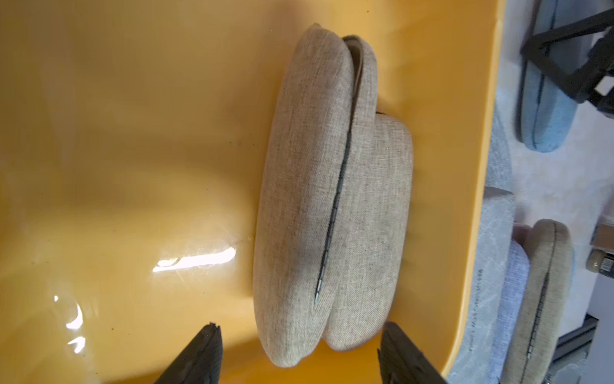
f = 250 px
Measured from the camera, the spot at <473, 159> is 151 mm away.
The distance of the spot at <473, 159> from the spot at <419, 136> is about 35 mm.
Between the spot at <223, 261> and the spot at <452, 305>, the distance is 151 mm.
Out of the spot at <275, 208> and the spot at <452, 305>, closest to the camera is the spot at <275, 208>.
From the lens, the spot at <419, 136> is about 172 mm away.
The distance of the spot at <564, 60> from the spot at <427, 39> is about 199 mm.
Of the spot at <427, 39> and the spot at <564, 60>, the more distant from the viewpoint is the spot at <564, 60>.
